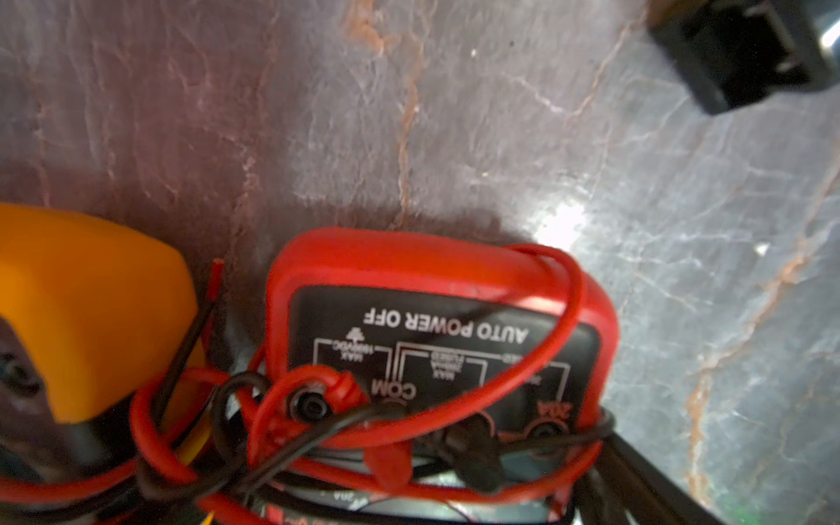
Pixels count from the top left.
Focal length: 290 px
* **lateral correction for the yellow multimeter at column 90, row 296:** left
